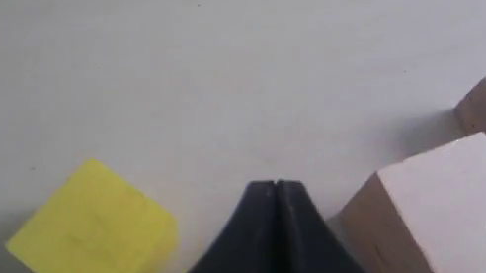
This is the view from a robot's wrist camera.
1. to point at the yellow cube near (100, 238) how must the gripper move in left right and up down
(Unit: centimeters)
Left 8.9 centimetres, down 8.6 centimetres
2. which way in the cam pic up or down so the jaws face the wood cube near (445, 227)
Down
3. I need to center on the wood cube near (445, 227). Shift left or right?
Right
